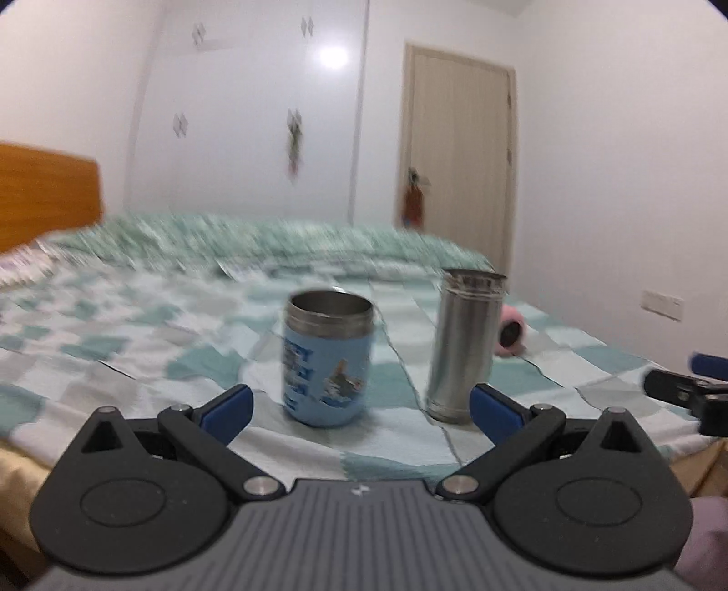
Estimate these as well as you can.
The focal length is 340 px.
Find a steel cup and give the pixel. (464, 345)
Work out how far the spot at pixel (403, 172) is from the camera's viewpoint. Use millimeters. Answer in a sentence. The camera's distance to the spot at pixel (403, 172) comes out to 2252 millimetres.
How far is the spot at pixel (247, 335) from me, looking through this camera, in millimeters? Answer in a sentence. The spot at pixel (247, 335) has a depth from the camera of 496 millimetres.
